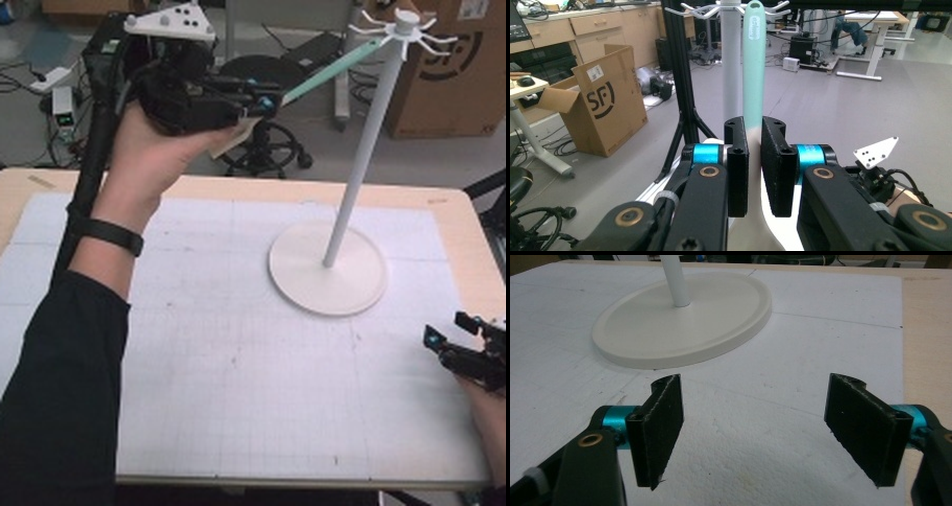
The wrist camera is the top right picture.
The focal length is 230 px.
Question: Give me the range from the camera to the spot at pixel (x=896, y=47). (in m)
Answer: 3.745 m

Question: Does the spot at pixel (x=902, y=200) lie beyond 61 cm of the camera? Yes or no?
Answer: No

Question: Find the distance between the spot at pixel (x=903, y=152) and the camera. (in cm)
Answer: 155.6 cm

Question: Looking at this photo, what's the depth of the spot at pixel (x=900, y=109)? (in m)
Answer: 2.045 m

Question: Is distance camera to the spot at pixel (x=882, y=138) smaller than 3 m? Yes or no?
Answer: Yes

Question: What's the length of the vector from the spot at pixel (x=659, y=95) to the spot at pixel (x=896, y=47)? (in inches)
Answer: 153.4 in

